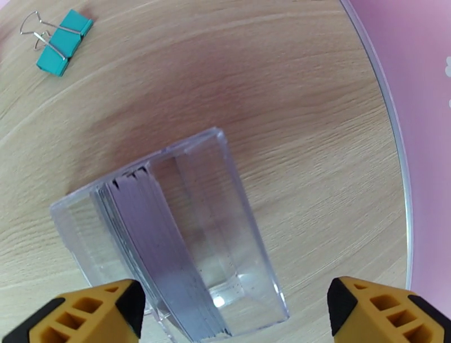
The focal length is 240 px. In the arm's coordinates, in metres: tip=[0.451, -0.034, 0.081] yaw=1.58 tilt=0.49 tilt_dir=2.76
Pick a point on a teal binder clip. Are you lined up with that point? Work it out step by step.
Teal binder clip: pixel (59, 39)
Spot straight below the gripper: (216, 244)
Error right in the image ≈ -0.123 m
Error up in the image ≈ 0.152 m
Image right, in the arm's axes = (cos(yaw), sin(yaw)) = (cos(1.58), sin(1.58)) = (-0.009, 1.000)
Image up, in the arm's axes = (-sin(yaw), cos(yaw)) = (-1.000, -0.009)
Move = error right × image right + error up × image up = -0.123 × (-0.009, 1.000) + 0.152 × (-1.000, -0.009) = (-0.151, -0.124) m
Target = tip + move = (0.451, -0.034) + (-0.151, -0.124) = (0.300, -0.158) m
Length of the move = √((-0.151)² + (-0.124)²) = 0.195 m
Lined up (within 0.02 m)? 0.195 ≥ 0.02, so no
